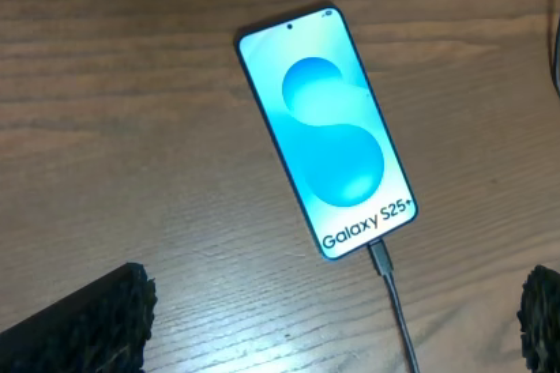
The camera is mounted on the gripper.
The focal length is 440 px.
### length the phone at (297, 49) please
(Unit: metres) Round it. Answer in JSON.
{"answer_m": 0.16}

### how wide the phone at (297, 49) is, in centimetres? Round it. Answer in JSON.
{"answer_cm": 7}

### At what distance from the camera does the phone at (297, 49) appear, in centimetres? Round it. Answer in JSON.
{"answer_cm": 29}

